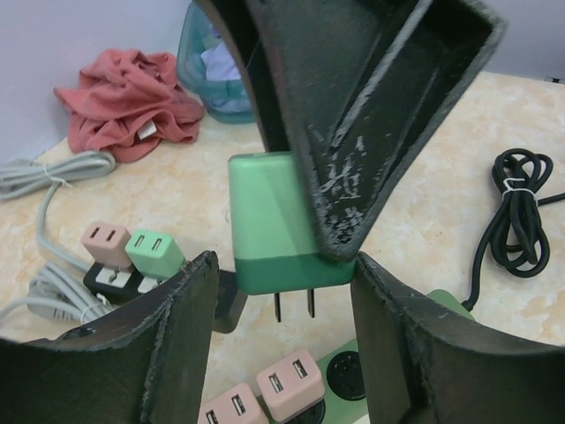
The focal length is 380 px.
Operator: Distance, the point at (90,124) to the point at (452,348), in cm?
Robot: ~57.7 centimetres
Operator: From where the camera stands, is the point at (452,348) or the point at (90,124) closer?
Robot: the point at (452,348)
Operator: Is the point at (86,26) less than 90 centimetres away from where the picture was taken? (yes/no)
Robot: yes
